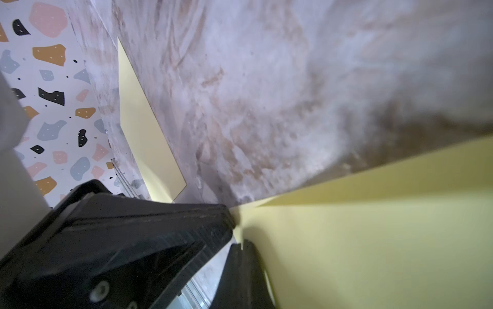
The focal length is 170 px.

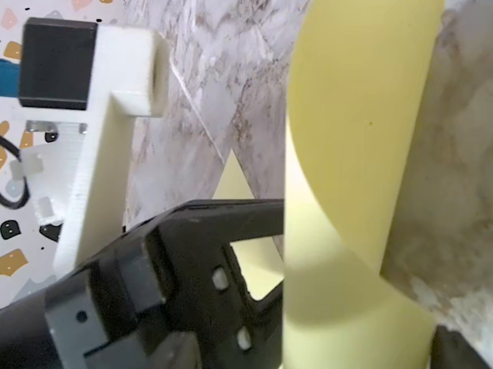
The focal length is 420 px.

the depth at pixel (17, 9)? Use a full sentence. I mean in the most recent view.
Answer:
In camera coordinates, pixel (17, 9) has a depth of 592 millimetres.
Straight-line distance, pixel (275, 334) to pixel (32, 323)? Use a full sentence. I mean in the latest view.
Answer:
Pixel (275, 334) and pixel (32, 323) sit about 82 millimetres from each other.
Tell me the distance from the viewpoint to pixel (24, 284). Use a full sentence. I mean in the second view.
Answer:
Pixel (24, 284) lies at roughly 604 millimetres from the camera.
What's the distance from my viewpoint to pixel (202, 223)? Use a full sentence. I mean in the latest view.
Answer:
The camera sees pixel (202, 223) at a depth of 155 millimetres.
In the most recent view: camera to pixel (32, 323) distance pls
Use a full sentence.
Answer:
In camera coordinates, pixel (32, 323) has a depth of 162 millimetres.
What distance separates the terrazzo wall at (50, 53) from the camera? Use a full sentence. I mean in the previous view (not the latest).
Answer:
The camera sees the terrazzo wall at (50, 53) at a depth of 376 millimetres.
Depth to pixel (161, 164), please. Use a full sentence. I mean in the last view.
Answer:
The estimated depth of pixel (161, 164) from the camera is 445 millimetres.
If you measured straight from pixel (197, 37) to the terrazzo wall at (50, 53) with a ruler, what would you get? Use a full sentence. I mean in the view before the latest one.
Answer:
A straight line from pixel (197, 37) to the terrazzo wall at (50, 53) would be 521 millimetres long.
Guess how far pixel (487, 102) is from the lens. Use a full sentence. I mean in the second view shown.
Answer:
Along the camera's viewing axis, pixel (487, 102) is 127 millimetres out.
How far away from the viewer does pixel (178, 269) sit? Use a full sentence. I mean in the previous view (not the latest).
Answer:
Along the camera's viewing axis, pixel (178, 269) is 91 millimetres out.
